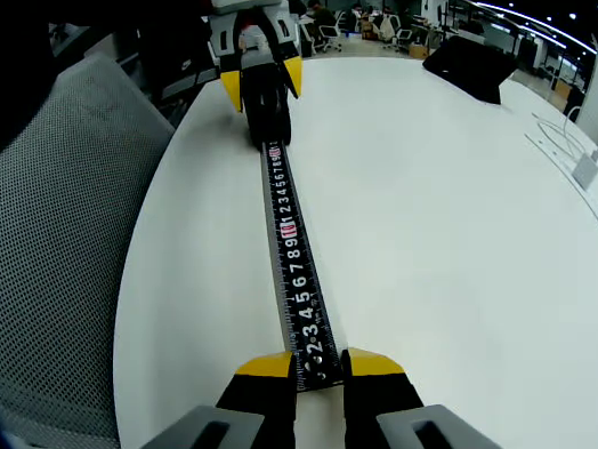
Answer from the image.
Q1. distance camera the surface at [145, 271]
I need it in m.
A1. Roughly 0.172 meters from the viewpoint.

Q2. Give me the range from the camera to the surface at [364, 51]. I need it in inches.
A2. Somewhere near 135.3 inches.

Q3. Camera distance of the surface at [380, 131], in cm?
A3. Depth: 25.7 centimeters.

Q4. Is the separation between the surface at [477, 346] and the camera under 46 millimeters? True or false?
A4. False

